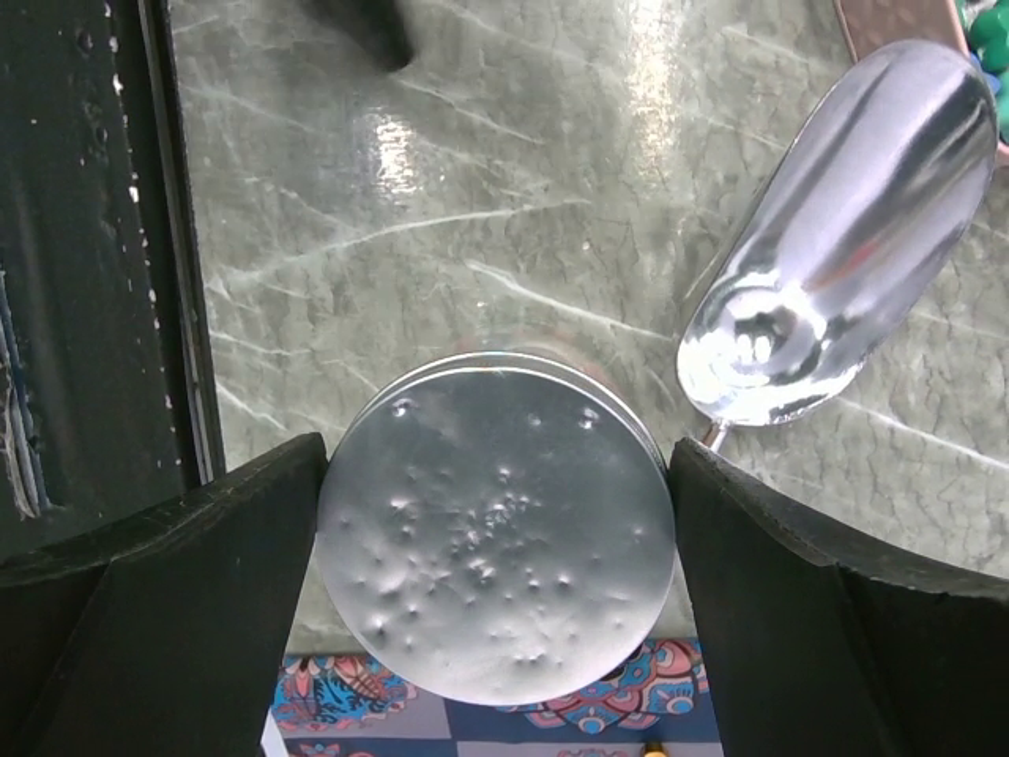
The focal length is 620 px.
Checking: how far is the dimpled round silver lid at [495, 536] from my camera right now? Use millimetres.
140
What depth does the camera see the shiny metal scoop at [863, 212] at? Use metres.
0.163
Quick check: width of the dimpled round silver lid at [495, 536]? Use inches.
3.2
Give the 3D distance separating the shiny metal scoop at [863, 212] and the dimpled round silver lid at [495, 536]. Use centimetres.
12.7
